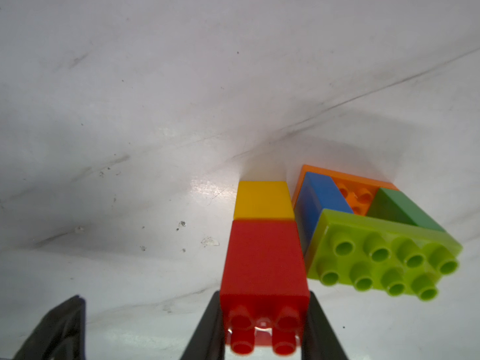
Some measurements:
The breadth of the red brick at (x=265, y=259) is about 3.0 centimeters.
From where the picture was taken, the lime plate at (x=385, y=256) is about 9.4 centimeters away.
